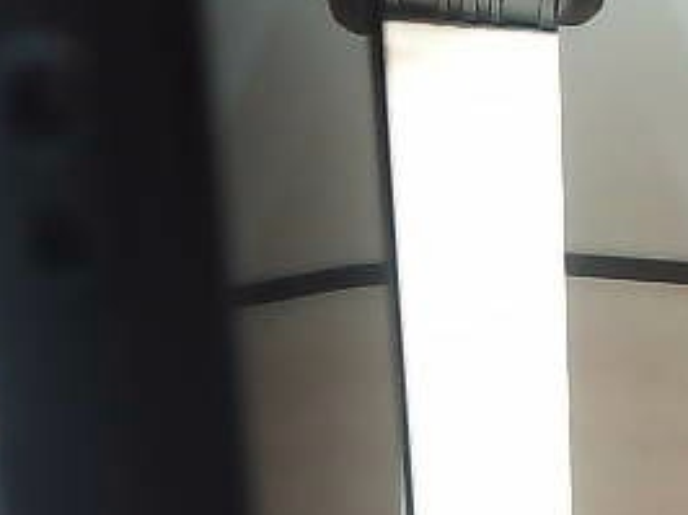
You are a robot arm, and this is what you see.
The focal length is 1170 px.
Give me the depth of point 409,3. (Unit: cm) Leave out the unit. 146.0
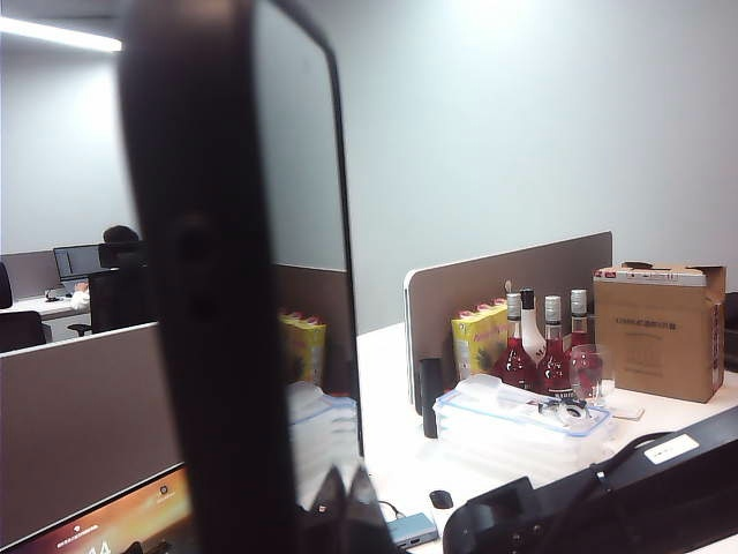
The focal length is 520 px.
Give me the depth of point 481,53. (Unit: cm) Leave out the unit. 249.7
